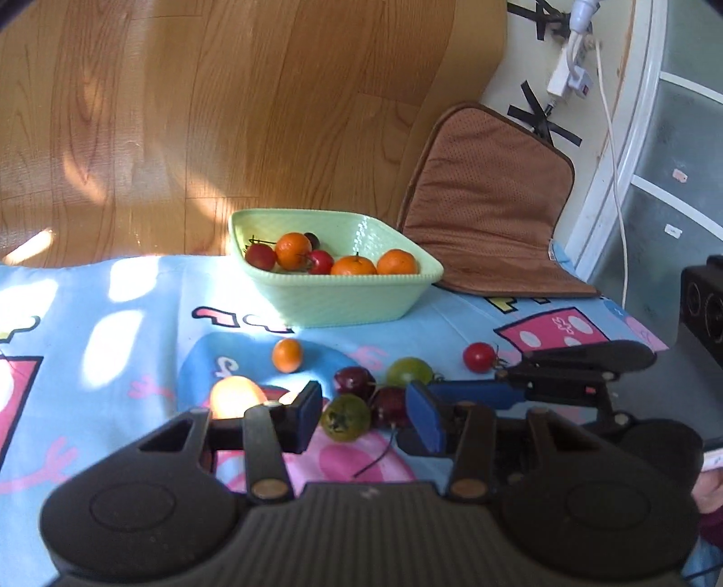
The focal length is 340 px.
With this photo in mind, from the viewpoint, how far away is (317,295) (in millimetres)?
237

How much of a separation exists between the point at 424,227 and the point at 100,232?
1.414 feet

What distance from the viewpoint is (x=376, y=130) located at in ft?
1.222

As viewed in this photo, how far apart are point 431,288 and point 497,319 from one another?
0.274 feet

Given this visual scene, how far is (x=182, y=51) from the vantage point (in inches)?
8.72

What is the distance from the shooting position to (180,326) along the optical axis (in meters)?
0.224

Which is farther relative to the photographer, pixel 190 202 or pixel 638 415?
pixel 190 202

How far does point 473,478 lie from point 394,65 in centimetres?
40.0

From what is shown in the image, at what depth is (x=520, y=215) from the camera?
1.776 feet

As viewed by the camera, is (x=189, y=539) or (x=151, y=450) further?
(x=151, y=450)

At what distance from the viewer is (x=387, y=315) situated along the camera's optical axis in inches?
11.40

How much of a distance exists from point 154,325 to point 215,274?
8.8cm

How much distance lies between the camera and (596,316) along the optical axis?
0.429m

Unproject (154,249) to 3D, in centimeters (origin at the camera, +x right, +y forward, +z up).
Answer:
(-24.4, 32.3, 6.9)

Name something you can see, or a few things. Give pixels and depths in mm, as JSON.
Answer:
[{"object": "pale green bowl", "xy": [334, 298], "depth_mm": 245}, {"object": "green tomato", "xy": [347, 418], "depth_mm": 171}, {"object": "plug", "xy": [580, 81], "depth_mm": 350}, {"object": "wooden floor", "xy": [226, 90], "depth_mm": 269}, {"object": "brown cushion", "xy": [488, 203], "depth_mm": 494}, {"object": "dark cherry", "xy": [388, 402], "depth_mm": 189}]

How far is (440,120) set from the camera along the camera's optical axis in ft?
1.248

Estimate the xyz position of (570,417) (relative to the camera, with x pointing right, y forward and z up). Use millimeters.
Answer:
(166, 232, -89)

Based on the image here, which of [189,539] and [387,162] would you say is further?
[387,162]
